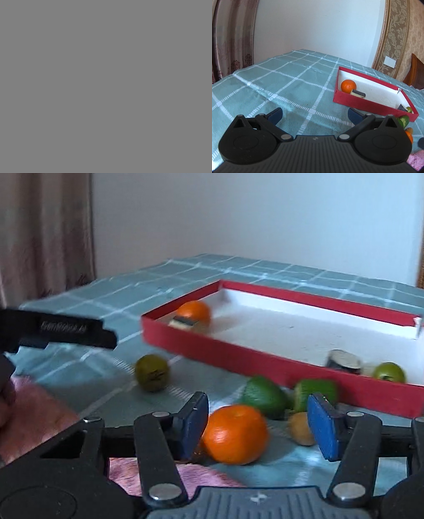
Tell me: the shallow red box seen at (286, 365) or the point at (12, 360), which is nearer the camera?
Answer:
The shallow red box seen at (286, 365).
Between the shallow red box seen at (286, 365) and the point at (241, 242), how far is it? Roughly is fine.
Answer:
Roughly 823 millimetres.
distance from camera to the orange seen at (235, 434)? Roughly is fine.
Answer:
Roughly 191 millimetres.
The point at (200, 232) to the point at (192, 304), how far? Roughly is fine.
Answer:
Roughly 746 millimetres.
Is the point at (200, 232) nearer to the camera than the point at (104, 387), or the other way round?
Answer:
The point at (104, 387).
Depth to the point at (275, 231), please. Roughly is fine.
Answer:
Roughly 954 millimetres.
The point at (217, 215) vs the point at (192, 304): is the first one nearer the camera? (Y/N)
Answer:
N.
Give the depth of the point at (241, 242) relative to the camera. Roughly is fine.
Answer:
Roughly 1009 millimetres.
